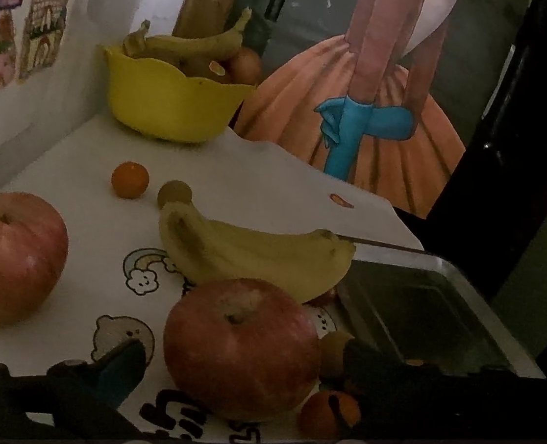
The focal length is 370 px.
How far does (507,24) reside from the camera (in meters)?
0.74

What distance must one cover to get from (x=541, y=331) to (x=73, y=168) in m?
0.93

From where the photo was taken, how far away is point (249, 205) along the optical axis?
37.9cm

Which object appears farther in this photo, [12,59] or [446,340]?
[446,340]

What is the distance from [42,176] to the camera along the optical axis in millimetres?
267

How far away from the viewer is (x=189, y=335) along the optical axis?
0.14 metres

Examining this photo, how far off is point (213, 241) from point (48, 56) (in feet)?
0.72

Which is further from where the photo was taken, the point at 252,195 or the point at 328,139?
the point at 328,139

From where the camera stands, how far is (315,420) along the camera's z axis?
0.499ft

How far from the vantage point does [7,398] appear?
2.55 inches

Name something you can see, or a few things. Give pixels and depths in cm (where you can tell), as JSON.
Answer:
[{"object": "metal tray", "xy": [427, 310], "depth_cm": 32.2}, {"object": "brownish fruit", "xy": [173, 192]}, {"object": "banana", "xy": [256, 256], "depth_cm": 22.7}, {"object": "red apple", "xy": [241, 349], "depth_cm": 13.1}, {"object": "yellow bowl", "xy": [167, 104], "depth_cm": 38.9}]

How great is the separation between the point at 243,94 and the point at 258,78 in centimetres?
5.5

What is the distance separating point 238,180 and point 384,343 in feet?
0.83

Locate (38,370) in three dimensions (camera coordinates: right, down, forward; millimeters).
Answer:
(-103, 64, 128)

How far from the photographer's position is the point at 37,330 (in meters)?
0.15

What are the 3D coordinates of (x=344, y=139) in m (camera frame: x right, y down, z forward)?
(0.172, -0.201, 0.864)

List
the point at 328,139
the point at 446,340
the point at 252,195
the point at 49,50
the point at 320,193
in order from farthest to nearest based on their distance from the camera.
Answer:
the point at 328,139 → the point at 320,193 → the point at 252,195 → the point at 446,340 → the point at 49,50

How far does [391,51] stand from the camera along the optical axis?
76.9 centimetres
